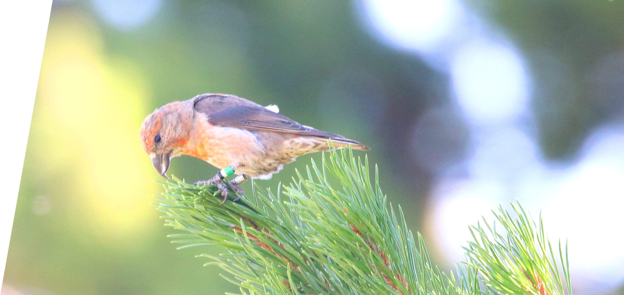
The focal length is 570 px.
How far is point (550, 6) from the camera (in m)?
0.509
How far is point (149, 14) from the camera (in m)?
0.503
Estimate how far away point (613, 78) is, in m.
0.483
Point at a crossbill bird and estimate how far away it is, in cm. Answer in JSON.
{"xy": [232, 138], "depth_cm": 35.5}
